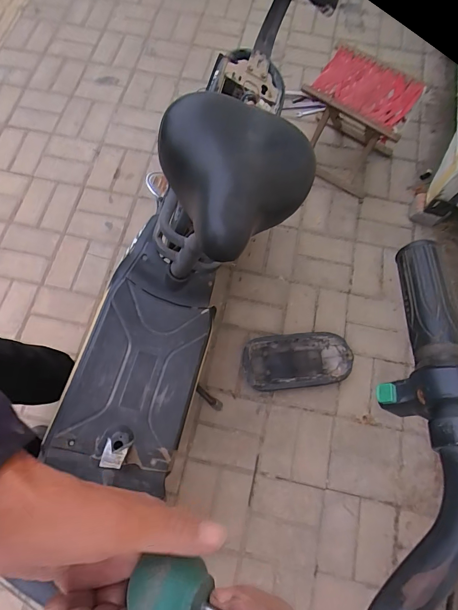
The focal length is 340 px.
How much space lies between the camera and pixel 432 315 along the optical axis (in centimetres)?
22.6

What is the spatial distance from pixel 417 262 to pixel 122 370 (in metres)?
0.638

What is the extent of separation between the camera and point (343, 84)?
43.72 inches

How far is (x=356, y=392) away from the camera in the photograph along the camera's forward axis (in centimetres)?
104.3

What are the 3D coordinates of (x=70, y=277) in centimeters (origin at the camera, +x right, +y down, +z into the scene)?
(-55.2, -9.7, 117.1)

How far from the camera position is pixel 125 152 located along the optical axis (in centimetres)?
139.1

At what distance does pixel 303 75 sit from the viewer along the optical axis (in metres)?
1.634

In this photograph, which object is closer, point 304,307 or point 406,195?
point 304,307

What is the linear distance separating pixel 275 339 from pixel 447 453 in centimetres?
86.9

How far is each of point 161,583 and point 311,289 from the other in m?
1.057

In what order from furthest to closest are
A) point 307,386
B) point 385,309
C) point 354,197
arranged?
point 354,197 > point 385,309 > point 307,386

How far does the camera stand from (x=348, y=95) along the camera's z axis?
1.111 metres

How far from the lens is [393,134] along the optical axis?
1056 millimetres

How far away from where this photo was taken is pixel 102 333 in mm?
736

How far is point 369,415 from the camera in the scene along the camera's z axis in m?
1.026

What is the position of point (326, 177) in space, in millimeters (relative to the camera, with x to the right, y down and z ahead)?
(380, -499, 1316)

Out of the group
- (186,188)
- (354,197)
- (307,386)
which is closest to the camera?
(186,188)

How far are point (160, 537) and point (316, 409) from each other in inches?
36.42

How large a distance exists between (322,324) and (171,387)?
583 millimetres

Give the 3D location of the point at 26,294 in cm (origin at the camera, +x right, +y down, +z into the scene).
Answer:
(-66.8, -3.5, 111.0)

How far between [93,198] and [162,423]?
94.0 cm

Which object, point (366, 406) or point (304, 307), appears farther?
point (304, 307)
